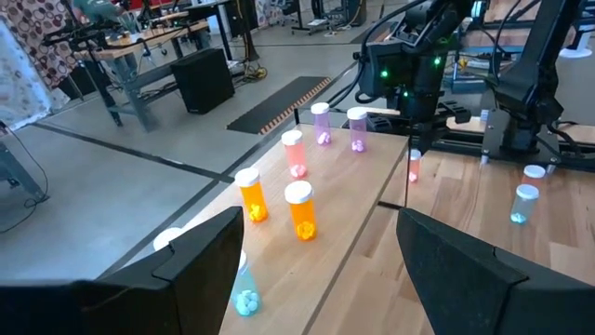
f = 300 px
> Ranking the objects by how close they appear to the image's bottom edge, closest first, does the pink bottle at x=319, y=108 rank above the orange bottle at x=298, y=190?
No.
> With one ping from a sonar on the camera, would it pick up the echo off the pink bottle at x=319, y=108 before the one off the orange bottle at x=298, y=190?
No.
